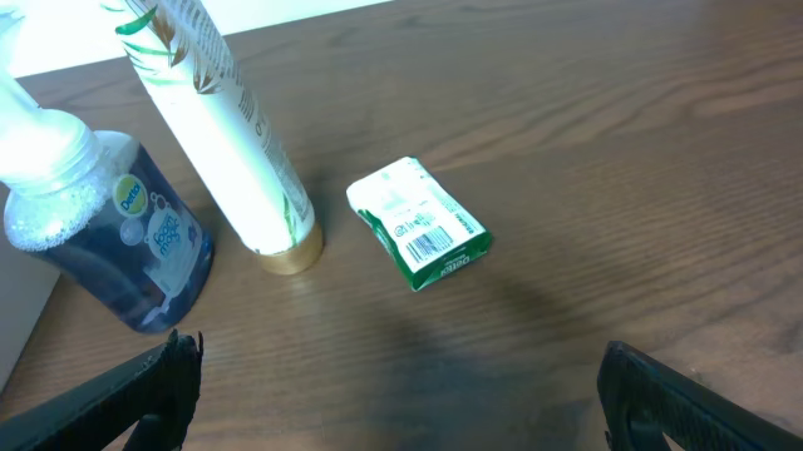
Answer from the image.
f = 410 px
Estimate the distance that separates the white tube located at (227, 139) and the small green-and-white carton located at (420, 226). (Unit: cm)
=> 11.5 cm
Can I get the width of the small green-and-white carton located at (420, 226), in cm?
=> 5.2 cm
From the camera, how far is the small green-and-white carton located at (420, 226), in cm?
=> 24.2 cm
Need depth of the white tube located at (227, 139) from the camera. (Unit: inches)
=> 7.5 in
